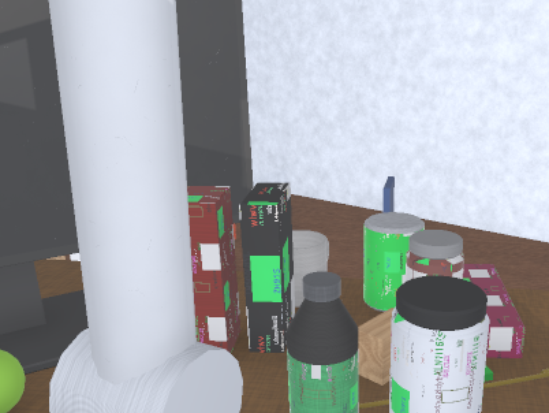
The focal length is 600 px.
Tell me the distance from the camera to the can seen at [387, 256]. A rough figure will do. 698 mm or so.
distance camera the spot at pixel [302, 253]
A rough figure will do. About 730 mm from the camera.
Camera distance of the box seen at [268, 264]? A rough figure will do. It's roughly 617 mm from the lens.
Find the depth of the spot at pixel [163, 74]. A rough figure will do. About 349 mm.
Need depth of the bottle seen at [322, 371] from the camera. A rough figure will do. Around 456 mm.
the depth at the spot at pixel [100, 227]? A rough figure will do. I'd estimate 358 mm.
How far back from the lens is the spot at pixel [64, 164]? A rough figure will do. It's roughly 683 mm from the lens.
